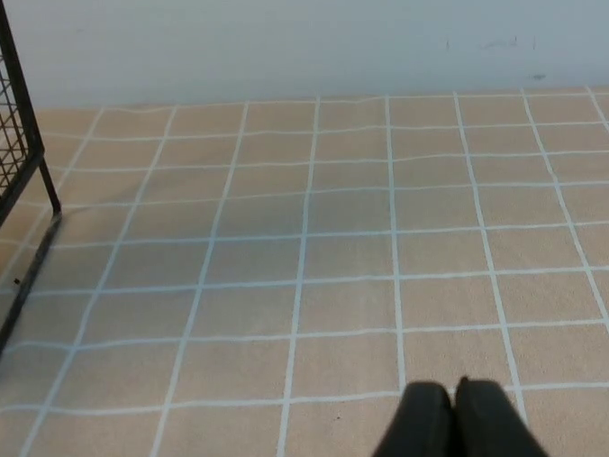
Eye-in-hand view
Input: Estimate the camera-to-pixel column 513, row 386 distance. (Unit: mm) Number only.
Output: 343
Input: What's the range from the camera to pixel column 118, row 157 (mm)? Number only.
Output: 538
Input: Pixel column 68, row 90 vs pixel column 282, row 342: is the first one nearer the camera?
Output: no
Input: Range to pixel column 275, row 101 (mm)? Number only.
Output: 590
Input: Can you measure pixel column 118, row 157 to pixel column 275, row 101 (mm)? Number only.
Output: 117
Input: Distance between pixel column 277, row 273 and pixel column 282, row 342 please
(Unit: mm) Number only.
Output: 52
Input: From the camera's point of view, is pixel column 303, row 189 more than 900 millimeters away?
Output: no
